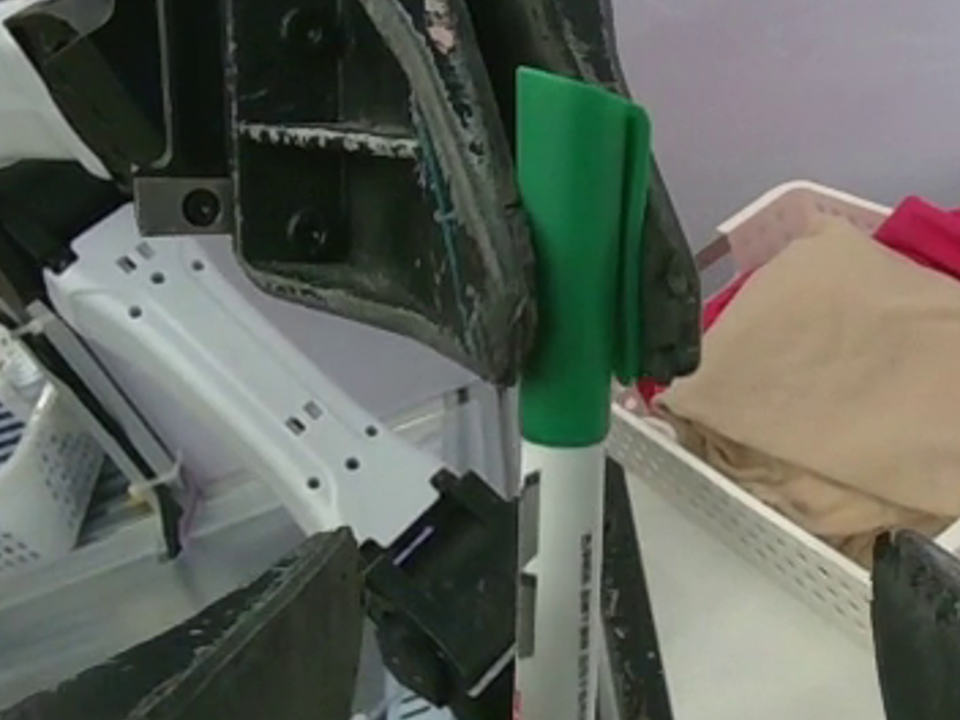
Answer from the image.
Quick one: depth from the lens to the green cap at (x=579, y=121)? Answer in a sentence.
Measured from the camera, the green cap at (x=579, y=121) is 12.5 cm away.
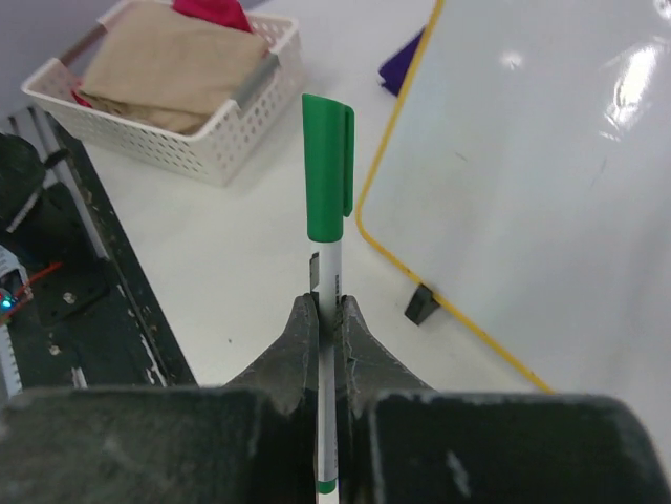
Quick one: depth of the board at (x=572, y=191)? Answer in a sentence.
Measured from the camera, the board at (x=572, y=191) is 27.5 cm away.
